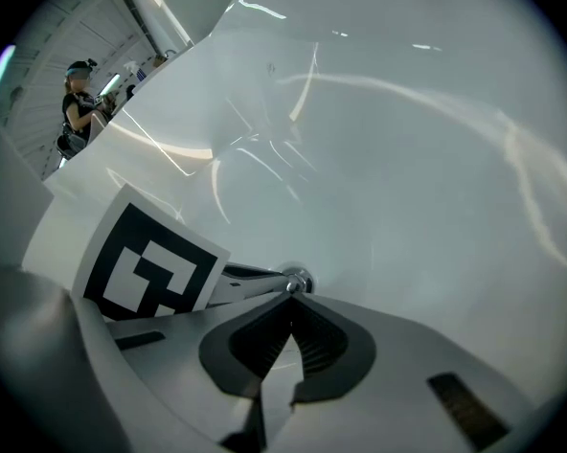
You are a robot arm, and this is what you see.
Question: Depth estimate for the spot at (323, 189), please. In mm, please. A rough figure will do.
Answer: 236 millimeters

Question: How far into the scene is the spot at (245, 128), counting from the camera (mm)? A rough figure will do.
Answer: 492 millimeters

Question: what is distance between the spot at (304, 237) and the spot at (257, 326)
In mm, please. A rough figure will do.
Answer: 187 millimeters

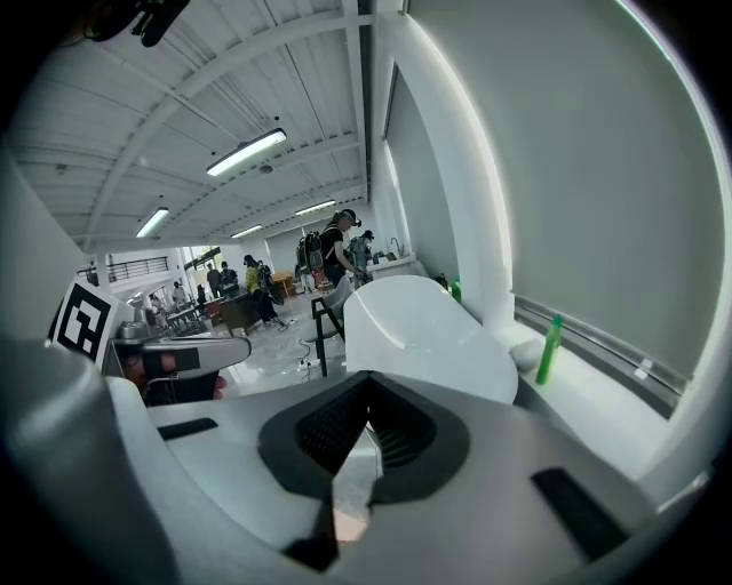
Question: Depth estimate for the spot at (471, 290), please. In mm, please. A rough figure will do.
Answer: 776 millimeters

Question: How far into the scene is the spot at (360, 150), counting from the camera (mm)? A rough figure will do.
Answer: 2462 millimeters

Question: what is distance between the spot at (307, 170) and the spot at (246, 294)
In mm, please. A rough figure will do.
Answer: 2683 millimeters

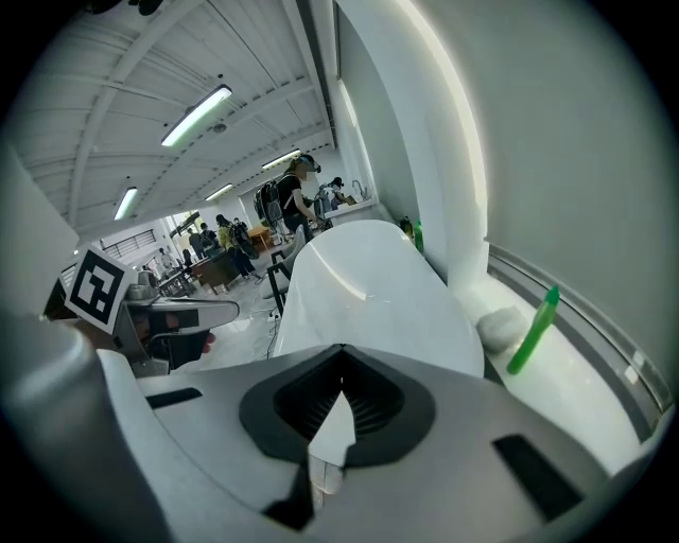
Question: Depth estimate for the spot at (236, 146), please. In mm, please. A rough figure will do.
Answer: 2548 millimeters

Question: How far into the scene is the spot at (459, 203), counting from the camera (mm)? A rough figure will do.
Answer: 429 millimeters

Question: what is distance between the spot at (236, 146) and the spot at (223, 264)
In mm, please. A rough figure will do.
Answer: 2528 millimeters

